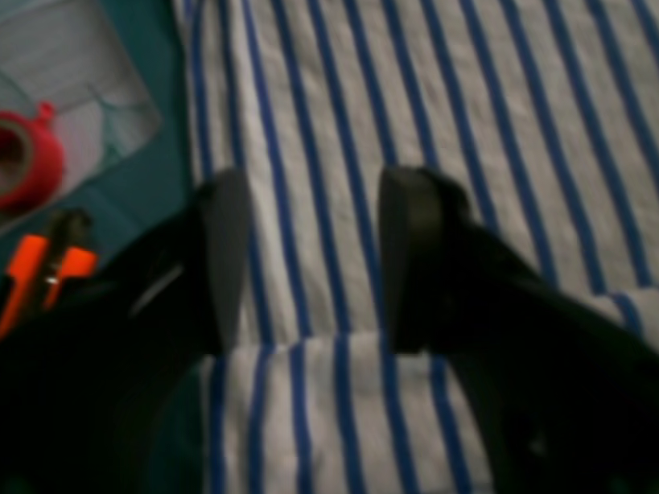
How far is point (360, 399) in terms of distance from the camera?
17.5 centimetres

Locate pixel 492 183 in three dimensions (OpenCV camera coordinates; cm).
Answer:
(7.0, -2.7, 18.8)

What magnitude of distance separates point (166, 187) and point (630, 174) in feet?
0.67

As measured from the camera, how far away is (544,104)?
190 mm

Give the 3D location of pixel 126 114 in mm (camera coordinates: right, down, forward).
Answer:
(-100, -66, 214)

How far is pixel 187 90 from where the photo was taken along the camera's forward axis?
211mm

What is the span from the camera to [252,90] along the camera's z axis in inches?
7.95

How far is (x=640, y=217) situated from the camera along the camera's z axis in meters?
0.18

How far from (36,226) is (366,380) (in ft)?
0.57

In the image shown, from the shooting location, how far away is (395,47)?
0.20m

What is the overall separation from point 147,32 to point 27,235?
11.7cm

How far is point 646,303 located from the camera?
0.567 feet

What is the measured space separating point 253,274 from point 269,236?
0.059 feet

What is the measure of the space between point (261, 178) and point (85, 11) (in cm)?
13.7

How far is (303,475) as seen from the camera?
17.2 centimetres

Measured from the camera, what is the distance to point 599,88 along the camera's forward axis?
18.9cm

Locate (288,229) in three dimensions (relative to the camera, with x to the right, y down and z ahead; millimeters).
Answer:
(-18, -8, 194)

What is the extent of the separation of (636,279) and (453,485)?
0.11m
